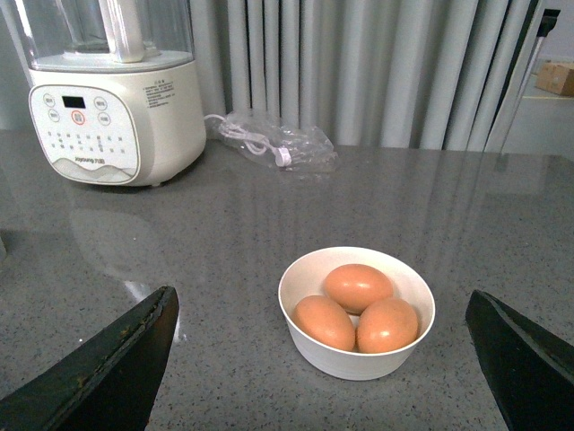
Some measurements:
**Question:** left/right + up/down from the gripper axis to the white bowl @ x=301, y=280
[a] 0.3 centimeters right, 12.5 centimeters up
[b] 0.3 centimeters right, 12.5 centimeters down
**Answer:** b

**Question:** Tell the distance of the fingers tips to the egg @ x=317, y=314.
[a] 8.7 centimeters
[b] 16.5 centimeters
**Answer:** b

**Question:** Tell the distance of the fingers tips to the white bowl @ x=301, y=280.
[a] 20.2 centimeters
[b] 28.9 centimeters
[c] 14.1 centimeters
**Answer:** a

